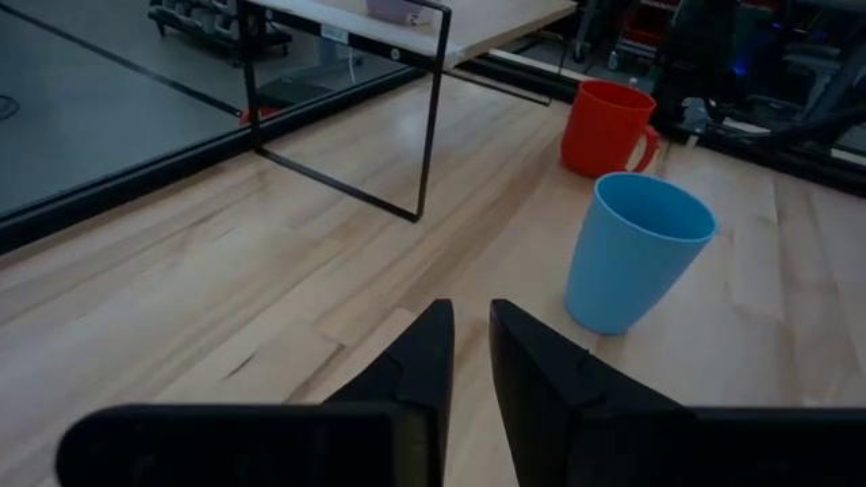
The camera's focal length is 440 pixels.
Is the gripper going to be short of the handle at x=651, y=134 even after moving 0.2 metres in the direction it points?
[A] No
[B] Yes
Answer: [B]
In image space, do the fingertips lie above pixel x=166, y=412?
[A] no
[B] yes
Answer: [B]
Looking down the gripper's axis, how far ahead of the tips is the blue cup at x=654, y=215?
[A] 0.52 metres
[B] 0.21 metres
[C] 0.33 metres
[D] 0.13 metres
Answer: [B]
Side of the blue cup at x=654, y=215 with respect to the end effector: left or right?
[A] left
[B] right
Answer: [B]
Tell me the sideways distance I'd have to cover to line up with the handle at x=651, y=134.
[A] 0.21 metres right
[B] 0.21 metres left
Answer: [A]
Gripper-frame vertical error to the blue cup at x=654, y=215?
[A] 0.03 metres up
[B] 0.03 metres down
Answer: [B]
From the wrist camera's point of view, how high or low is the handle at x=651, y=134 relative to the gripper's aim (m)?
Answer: 0.01 metres up
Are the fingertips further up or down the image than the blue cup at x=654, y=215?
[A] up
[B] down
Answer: [B]
